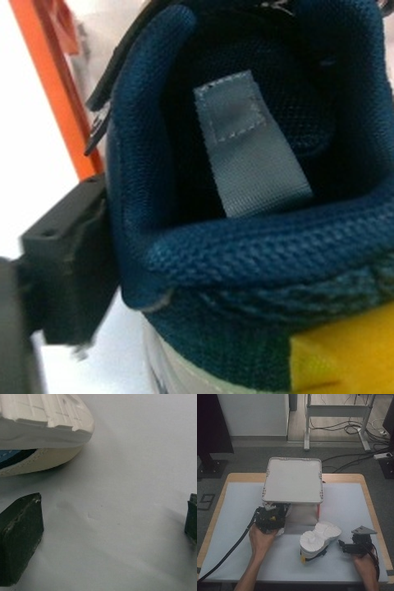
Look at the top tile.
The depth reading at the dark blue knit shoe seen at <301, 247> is 6 cm.
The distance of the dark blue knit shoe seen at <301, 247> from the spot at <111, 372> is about 12 cm.
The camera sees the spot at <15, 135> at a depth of 20 cm.
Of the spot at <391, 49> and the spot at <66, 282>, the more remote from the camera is the spot at <391, 49>.
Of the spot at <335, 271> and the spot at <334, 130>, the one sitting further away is the spot at <334, 130>.
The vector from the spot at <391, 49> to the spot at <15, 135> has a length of 22 cm.
